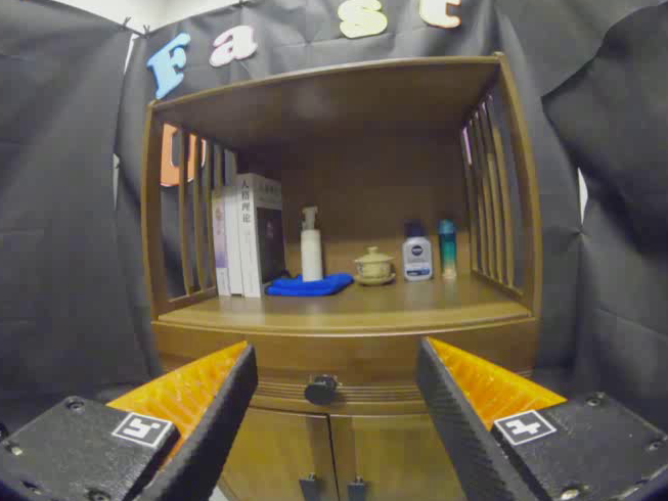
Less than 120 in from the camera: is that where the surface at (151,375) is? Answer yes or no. Yes.
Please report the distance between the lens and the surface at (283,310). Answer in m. Approx. 0.521 m.
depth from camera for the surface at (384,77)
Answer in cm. Approx. 41.3 cm.
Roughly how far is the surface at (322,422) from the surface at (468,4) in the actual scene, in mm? Approx. 1572 mm.
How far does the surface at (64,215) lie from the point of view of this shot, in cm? Approx. 93.7 cm.
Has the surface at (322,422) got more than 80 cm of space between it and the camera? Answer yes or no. No.
